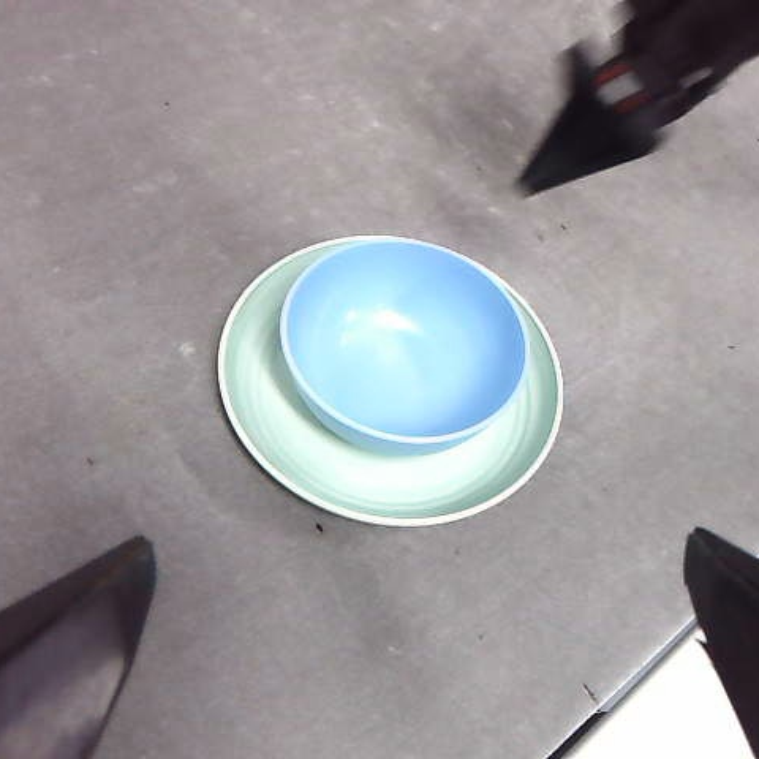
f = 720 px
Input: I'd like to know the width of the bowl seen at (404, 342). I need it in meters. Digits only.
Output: 0.14
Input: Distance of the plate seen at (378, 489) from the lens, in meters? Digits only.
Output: 0.39
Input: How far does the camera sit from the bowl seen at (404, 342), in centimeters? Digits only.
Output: 45
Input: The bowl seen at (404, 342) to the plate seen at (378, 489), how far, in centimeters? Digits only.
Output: 10
